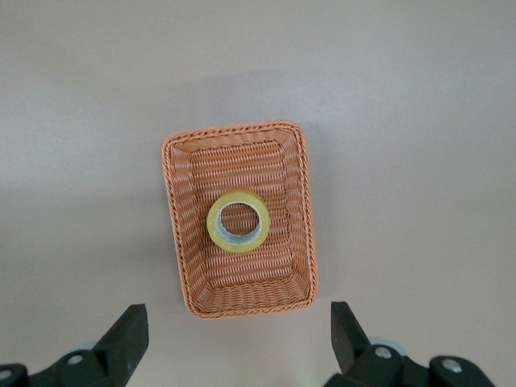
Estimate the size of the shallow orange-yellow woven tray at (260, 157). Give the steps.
True size ≈ 34.1 cm
Opposite edges: (231, 126), (253, 314)
Apparent size = √((253 - 231)² + (314 - 126)²) = 189 px
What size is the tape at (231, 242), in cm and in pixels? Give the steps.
True size ≈ 11.2 cm
Opposite edges: (206, 220), (269, 220)
Apparent size = 269 - 206 = 63 px
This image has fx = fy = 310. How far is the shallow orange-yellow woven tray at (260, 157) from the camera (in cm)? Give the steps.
Depth = focal length · true size / apparent size = 310 · 34.1 / 189 = 55.9 cm
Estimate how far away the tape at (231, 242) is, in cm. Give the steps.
Depth = focal length · true size / apparent size = 310 · 11.2 / 63 = 55.1 cm
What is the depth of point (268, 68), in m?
0.562
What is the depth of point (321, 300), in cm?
63.4
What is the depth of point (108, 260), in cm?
62.4
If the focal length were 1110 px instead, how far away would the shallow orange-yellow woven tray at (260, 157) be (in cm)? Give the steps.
Depth = focal length · true size / apparent size = 1110 · 34.1 / 189 = 200.3 cm
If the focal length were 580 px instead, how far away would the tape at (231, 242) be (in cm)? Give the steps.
Depth = focal length · true size / apparent size = 580 · 11.2 / 63 = 103.1 cm
